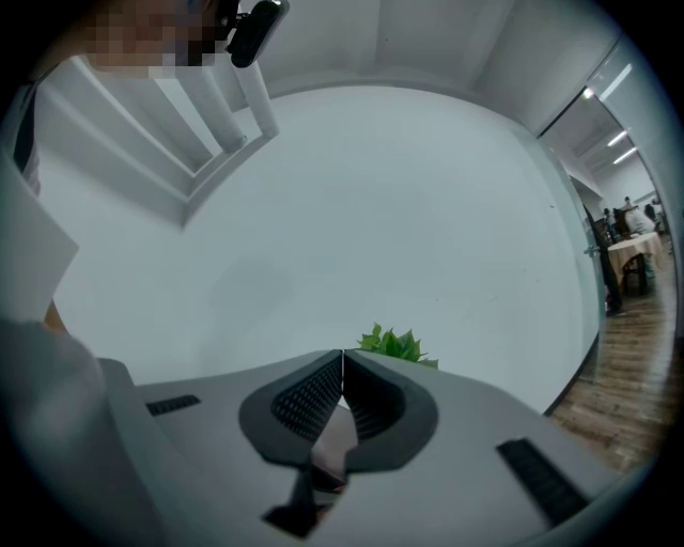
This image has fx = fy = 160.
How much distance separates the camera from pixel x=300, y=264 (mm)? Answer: 517
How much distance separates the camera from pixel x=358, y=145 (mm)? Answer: 602
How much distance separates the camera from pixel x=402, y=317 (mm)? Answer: 486
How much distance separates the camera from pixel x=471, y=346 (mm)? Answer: 462
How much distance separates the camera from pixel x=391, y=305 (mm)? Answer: 493
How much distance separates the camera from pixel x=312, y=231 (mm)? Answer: 536
